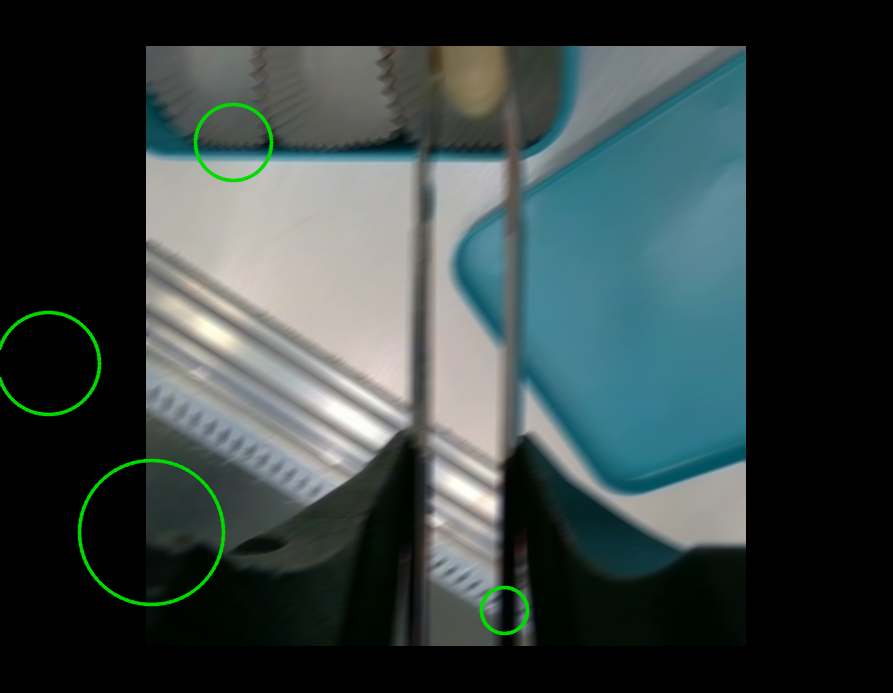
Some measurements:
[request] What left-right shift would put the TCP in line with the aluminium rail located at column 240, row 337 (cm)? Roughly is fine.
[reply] left: 14 cm
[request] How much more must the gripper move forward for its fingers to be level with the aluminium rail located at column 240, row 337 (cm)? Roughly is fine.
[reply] 15 cm
